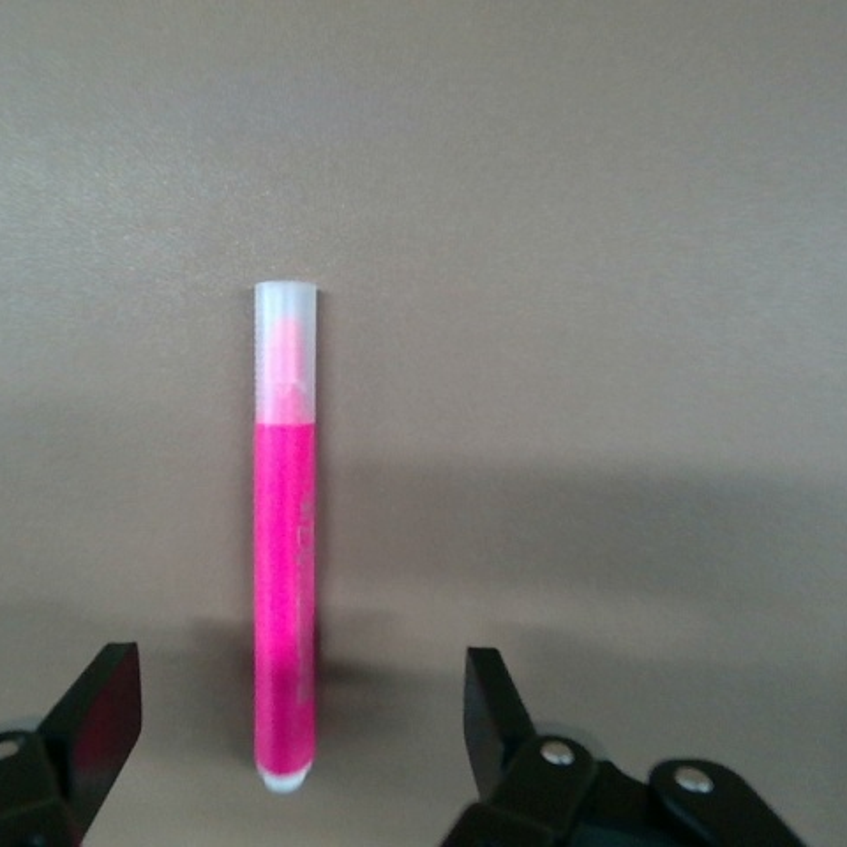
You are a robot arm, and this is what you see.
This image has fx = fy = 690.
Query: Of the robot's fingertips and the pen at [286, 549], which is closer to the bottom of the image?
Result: The robot's fingertips are closer to the bottom edge than the pen at [286, 549].
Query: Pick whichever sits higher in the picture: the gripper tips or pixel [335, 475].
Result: In the picture, pixel [335, 475] appears higher than the gripper tips.
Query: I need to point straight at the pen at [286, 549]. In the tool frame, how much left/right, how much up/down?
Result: Go 0.6 cm left and 2.8 cm up.
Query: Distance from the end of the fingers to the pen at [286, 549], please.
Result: 3.0 cm, roughly.
